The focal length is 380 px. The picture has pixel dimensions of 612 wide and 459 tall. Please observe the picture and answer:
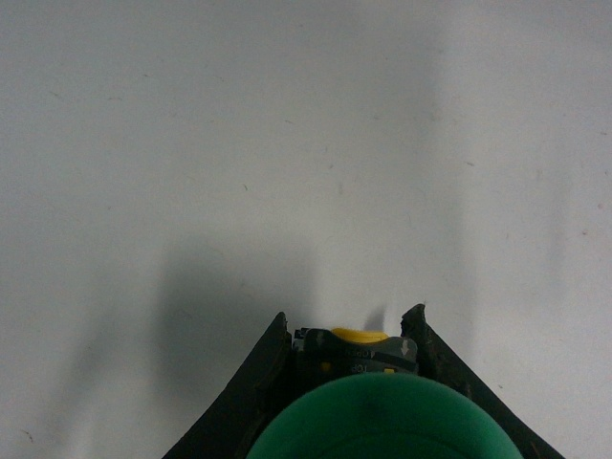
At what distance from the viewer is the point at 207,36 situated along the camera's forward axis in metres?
0.128

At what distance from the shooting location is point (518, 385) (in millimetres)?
122

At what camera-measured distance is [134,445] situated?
109mm

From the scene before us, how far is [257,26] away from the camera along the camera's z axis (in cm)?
13.0

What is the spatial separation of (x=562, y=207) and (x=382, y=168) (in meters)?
0.067

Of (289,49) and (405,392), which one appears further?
(289,49)

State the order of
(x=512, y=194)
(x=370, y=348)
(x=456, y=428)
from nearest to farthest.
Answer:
(x=456, y=428) < (x=370, y=348) < (x=512, y=194)

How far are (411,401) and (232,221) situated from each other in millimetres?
71

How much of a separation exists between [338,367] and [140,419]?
0.213ft

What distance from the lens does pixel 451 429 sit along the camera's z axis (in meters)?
0.063

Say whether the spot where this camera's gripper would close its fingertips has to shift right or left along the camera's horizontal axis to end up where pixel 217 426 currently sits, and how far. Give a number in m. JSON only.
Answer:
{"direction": "left", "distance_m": 0.025}

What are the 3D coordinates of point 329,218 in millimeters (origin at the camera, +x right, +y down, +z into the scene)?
(6, -7, 123)

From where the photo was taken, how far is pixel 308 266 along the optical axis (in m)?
0.120

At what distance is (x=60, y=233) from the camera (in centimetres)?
11.3

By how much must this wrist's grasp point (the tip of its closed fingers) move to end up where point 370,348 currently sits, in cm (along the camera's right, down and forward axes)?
(0.4, 0.1, -1.6)

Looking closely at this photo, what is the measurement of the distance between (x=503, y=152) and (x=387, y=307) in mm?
70

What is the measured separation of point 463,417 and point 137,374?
0.290 ft

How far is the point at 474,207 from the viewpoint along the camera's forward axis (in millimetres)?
130

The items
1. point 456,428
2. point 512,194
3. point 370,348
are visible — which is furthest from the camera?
point 512,194

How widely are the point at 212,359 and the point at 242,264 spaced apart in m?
0.029

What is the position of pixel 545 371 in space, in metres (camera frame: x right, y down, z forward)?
(0.076, 0.043, 0.124)

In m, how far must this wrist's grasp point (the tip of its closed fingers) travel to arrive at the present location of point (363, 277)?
0.024

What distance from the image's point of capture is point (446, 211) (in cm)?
12.9

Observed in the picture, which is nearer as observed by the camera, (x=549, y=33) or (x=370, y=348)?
(x=370, y=348)

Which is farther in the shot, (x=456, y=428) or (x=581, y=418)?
(x=581, y=418)

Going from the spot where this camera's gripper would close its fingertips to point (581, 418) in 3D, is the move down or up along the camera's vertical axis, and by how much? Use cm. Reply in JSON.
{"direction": "down", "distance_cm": 3.5}

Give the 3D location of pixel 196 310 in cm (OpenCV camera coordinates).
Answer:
(-3.4, 2.1, 11.5)
